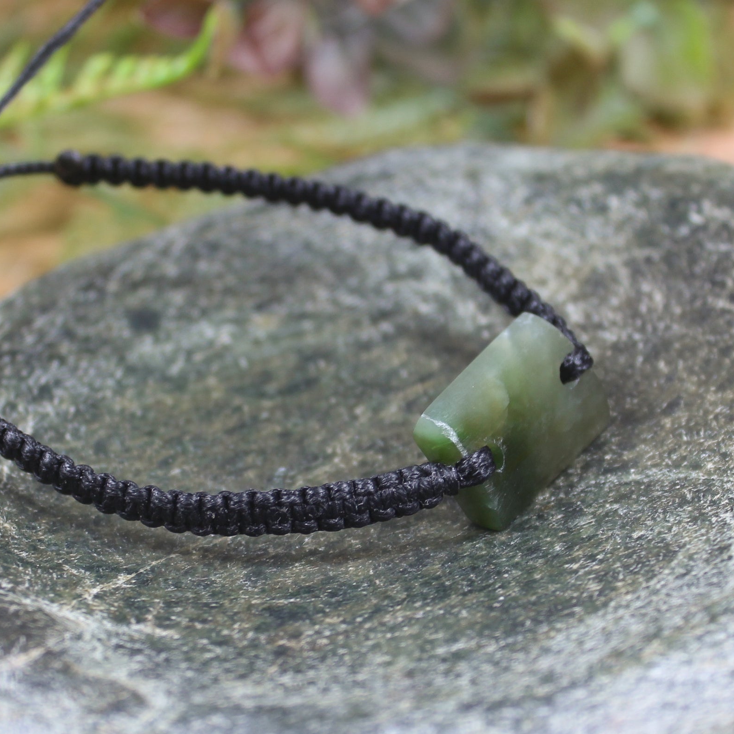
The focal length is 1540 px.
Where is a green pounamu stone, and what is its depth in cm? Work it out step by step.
Location: (513, 419)
Endpoints: (465, 512), (560, 334)
Span in the image = √((560 - 465)² + (512 - 334)²) = 202 px
Physical span ≈ 2.1 cm
Depth = focal length × physical span / span in the image = 1540 × 2.1 / 202 = 16.0 cm
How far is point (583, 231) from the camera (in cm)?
18.4
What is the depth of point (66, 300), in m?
0.184
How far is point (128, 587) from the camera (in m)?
0.152
